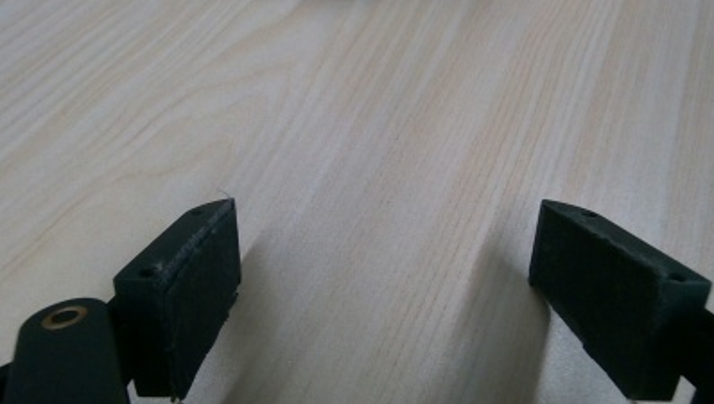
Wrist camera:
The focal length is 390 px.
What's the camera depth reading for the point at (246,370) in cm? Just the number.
9.4
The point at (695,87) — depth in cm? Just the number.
13.7
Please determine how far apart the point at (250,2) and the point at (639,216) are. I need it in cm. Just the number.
15.7
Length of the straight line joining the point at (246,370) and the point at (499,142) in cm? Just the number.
9.9
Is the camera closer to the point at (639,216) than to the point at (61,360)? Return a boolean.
false
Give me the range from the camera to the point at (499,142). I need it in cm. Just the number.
12.5
